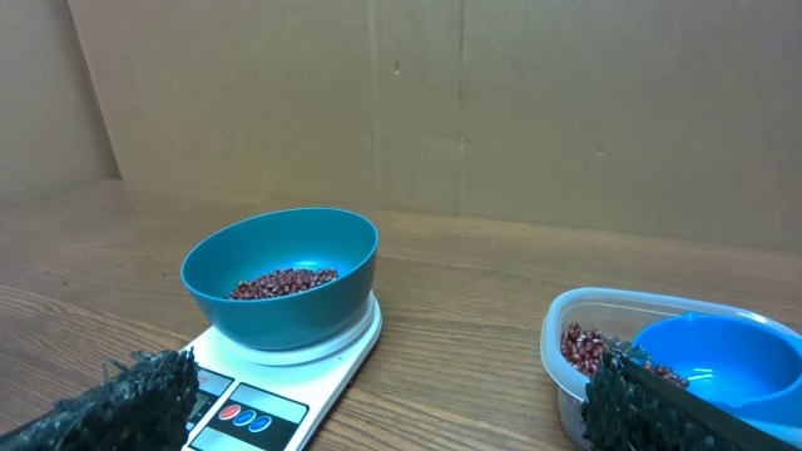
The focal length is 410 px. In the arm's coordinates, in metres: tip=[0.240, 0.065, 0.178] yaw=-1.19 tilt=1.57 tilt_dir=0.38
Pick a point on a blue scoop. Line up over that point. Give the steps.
Blue scoop: at (736, 358)
Spot straight below the gripper: below the picture
Offset right in the picture ≈ 0.225 m
Offset up in the picture ≈ 0.140 m
Picture right, in the arm's axes = (cos(yaw), sin(yaw)) = (cos(-1.19), sin(-1.19)) = (0.372, -0.928)
Picture up, in the arm's axes = (-sin(yaw), cos(yaw)) = (0.928, 0.372)
Move = offset right × picture right + offset up × picture up = 0.225 × (0.372, -0.928) + 0.140 × (0.928, 0.372) = (0.214, -0.157) m
Target = tip + move = (0.240, 0.065) + (0.214, -0.157) = (0.454, -0.092) m
Length of the move = √(0.214² + (-0.157)²) = 0.265 m
Lined up before the move (within 0.02 m)? 0.265 ≥ 0.02, so no
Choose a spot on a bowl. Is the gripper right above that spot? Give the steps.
Bowl: at (313, 238)
Spot straight below the gripper: below the picture
Offset right in the picture ≈ -0.095 m
Offset up in the picture ≈ 0.316 m
Picture right, in the arm's axes = (cos(yaw), sin(yaw)) = (cos(-1.19), sin(-1.19)) = (0.372, -0.928)
Picture up, in the arm's axes = (-sin(yaw), cos(yaw)) = (0.928, 0.372)
Move = offset right × picture right + offset up × picture up = -0.095 × (0.372, -0.928) + 0.316 × (0.928, 0.372) = (0.258, 0.206) m
Target = tip + move = (0.240, 0.065) + (0.258, 0.206) = (0.498, 0.271) m
Length of the move = √(0.258² + 0.206²) = 0.330 m
Lined up (within 0.02 m)? 0.330 ≥ 0.02, so no
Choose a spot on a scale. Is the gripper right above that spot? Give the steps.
Scale: at (271, 392)
Spot straight below the gripper: below the picture
Offset right in the picture ≈ -0.105 m
Offset up in the picture ≈ 0.156 m
Picture right, in the arm's axes = (cos(yaw), sin(yaw)) = (cos(-1.19), sin(-1.19)) = (0.372, -0.928)
Picture up, in the arm's axes = (-sin(yaw), cos(yaw)) = (0.928, 0.372)
Move = offset right × picture right + offset up × picture up = -0.105 × (0.372, -0.928) + 0.156 × (0.928, 0.372) = (0.106, 0.155) m
Target = tip + move = (0.240, 0.065) + (0.106, 0.155) = (0.346, 0.220) m
Length of the move = √(0.106² + 0.155²) = 0.188 m
Lined up (within 0.02 m)? 0.188 ≥ 0.02, so no
